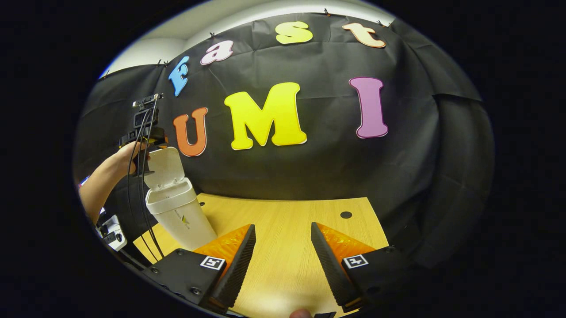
the bare table at (283, 221) depth:
58.2 centimetres.
further back: the surface at (176, 108) or the surface at (277, 65):
The surface at (176, 108).
true distance the surface at (324, 105) to the bare table at (283, 221):
58.4 centimetres.
the surface at (264, 81) distance from the surface at (399, 126):
66.2 centimetres.
